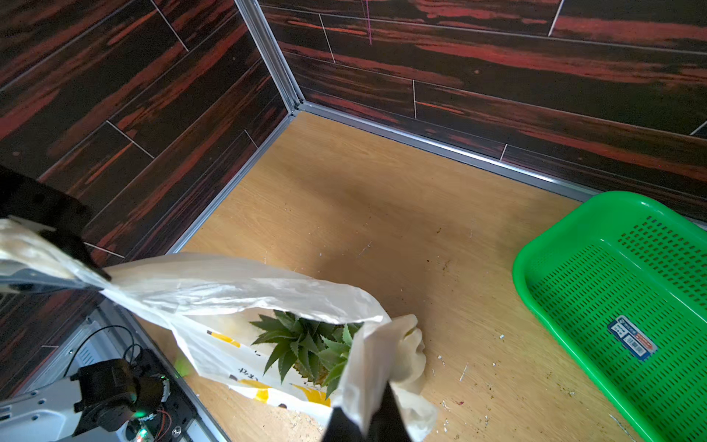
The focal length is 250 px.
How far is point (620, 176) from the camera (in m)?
0.47
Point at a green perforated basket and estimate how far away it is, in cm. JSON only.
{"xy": [612, 306], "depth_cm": 40.7}
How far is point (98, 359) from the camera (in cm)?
56.5
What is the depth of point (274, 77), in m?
0.78
